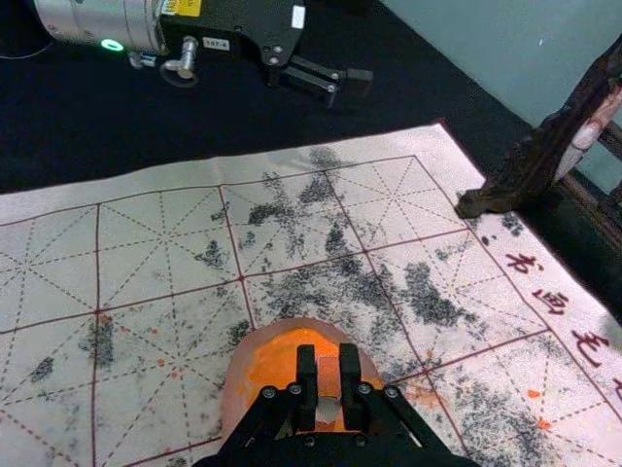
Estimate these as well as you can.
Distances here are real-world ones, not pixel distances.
Any idea how far point column 270, row 210 is from point column 52, row 144?

22 centimetres

does the camera sit more than 27 centimetres from point column 371, row 193

yes

I'd like to know which is nearer the camera: point column 52, row 144 or point column 139, row 437.

point column 139, row 437

How far off is point column 311, row 311 from whoever took this picture?

27 centimetres

Point column 565, row 289: less than 60 centimetres from camera?

yes

